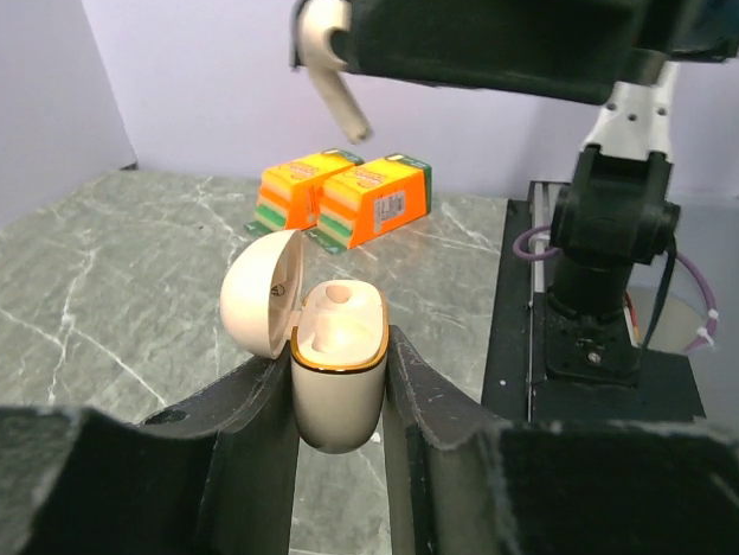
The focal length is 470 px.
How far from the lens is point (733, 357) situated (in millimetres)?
395

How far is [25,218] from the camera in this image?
690 mm

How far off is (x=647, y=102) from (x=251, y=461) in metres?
0.404

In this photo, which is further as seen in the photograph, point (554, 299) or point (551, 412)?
point (554, 299)

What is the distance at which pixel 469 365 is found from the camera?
40.2cm

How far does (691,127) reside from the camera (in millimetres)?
592

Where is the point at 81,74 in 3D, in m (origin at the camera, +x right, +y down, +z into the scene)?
(-0.469, -0.330, 0.742)

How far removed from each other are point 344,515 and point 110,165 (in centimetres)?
78.5

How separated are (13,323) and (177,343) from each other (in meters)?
0.197

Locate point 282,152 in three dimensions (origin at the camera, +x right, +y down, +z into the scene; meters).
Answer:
(-0.146, -0.209, 0.776)

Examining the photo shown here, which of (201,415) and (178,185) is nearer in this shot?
(201,415)

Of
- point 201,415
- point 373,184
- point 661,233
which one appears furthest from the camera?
point 373,184

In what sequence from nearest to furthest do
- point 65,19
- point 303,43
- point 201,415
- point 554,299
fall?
point 201,415 → point 303,43 → point 554,299 → point 65,19

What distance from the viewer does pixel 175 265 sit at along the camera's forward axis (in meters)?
0.561

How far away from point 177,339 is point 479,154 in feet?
1.597

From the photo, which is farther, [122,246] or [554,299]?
[122,246]

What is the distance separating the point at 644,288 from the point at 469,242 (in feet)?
0.634

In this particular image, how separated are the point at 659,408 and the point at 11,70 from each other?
876 mm

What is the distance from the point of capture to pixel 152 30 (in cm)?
71.7

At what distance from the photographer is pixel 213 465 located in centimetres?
5.6

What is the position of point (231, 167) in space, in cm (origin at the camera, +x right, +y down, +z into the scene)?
(-24.6, -19.5, 82.3)

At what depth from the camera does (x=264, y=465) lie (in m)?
0.085

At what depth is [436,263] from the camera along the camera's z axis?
0.534 metres
